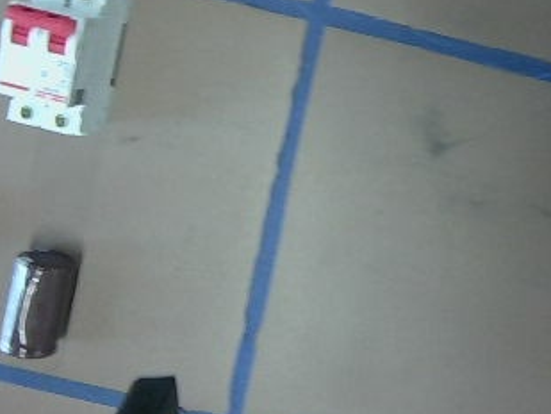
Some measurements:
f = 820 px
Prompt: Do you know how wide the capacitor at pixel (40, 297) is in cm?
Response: 3.3

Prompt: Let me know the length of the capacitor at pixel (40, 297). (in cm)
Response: 5.8

